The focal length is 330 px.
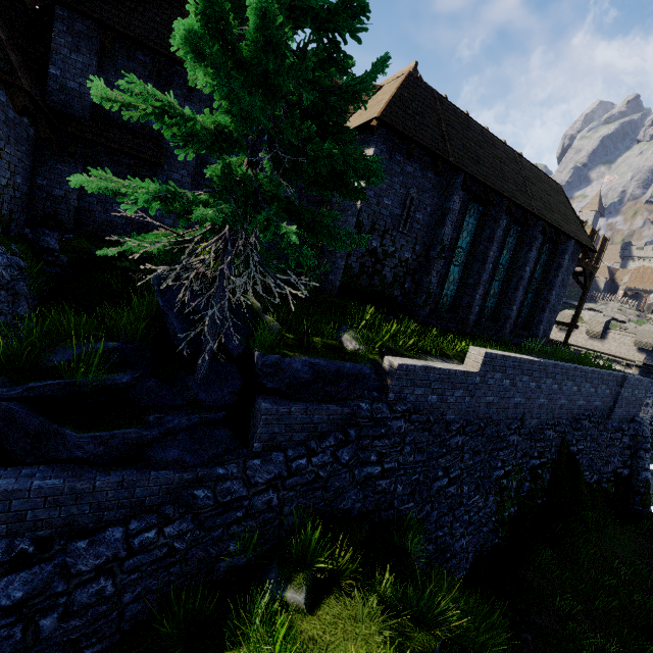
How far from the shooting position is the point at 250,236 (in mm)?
5977

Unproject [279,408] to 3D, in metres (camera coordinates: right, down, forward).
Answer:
(-0.91, 1.57, 6.24)

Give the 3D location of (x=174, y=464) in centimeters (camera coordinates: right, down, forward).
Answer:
(-265, 242, 571)

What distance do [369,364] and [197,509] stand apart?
4.43 meters

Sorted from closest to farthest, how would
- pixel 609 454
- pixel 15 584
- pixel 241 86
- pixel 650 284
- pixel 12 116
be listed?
pixel 241 86 → pixel 15 584 → pixel 12 116 → pixel 609 454 → pixel 650 284

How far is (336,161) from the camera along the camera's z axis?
5410mm

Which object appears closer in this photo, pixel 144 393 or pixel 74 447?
pixel 74 447

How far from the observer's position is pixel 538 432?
11469mm

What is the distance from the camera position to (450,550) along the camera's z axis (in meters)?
9.09

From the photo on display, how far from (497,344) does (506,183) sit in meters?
7.09

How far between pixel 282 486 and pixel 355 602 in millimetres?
2198

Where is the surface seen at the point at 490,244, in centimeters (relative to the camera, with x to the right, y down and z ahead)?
(715, -358, 1425)

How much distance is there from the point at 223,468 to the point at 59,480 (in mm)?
2394

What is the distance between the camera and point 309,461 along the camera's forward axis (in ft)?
21.7

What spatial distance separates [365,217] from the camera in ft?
37.3

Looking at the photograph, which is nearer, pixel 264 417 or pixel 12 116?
pixel 264 417

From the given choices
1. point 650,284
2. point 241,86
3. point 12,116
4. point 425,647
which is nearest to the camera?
point 241,86

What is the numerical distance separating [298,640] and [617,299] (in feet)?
300

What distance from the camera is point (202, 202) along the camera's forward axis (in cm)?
466

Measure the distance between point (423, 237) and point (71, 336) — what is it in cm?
1152

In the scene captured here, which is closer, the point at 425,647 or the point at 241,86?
the point at 241,86

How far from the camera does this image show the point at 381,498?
7637 mm

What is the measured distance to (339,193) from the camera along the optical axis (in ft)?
20.7
